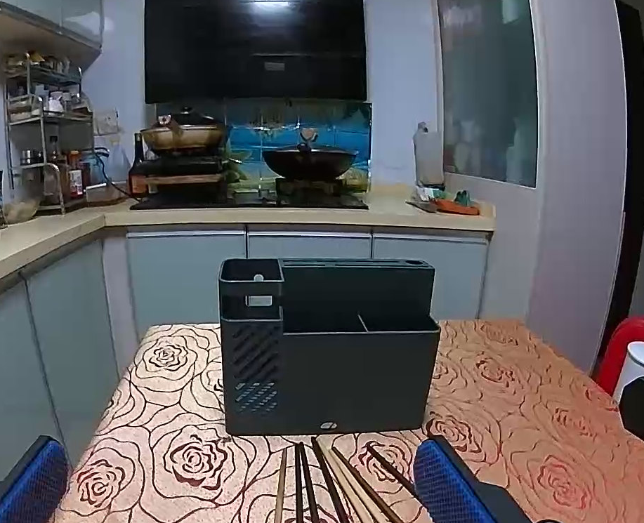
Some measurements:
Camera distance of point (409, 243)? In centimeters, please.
127.9
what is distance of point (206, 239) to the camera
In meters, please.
1.224
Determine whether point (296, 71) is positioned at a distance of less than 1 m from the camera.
no
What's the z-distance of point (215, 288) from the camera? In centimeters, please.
126.4
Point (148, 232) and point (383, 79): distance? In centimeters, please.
112.6
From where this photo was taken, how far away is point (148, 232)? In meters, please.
1.207
